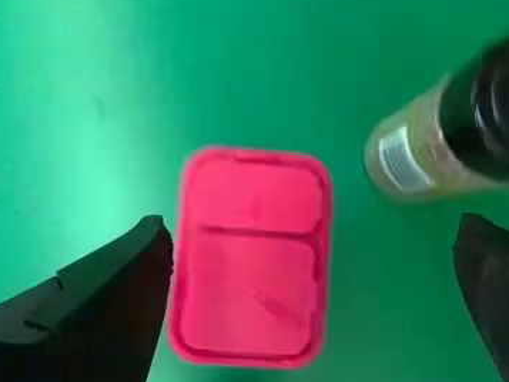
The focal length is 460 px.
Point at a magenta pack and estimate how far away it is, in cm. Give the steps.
Location: (247, 254)
Endpoints: (243, 364), (260, 150)
Size in the image = sqrt((260 - 243)**2 + (364 - 150)**2) = 215 px
Actual size ~ 6.4 cm
Depth = focal length * actual size / size in the image = 460 * 6.4 / 215 = 13.7 cm
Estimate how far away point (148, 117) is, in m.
0.231
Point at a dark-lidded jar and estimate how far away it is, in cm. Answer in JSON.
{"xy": [494, 113], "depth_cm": 13.4}
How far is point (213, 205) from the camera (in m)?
0.140
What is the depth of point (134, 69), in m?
0.234
